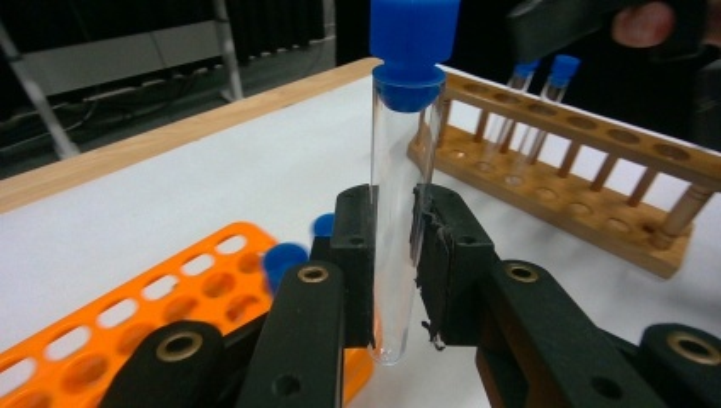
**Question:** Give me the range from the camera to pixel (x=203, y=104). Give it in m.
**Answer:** 1.847 meters

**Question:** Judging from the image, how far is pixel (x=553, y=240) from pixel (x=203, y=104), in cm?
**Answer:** 189.0 centimeters

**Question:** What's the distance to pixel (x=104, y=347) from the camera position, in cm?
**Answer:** 17.2 centimeters

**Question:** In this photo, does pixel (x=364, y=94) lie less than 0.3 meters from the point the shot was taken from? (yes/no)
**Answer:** no

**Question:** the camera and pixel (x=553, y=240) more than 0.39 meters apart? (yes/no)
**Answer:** no

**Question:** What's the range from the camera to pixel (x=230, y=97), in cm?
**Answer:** 186.7 centimeters

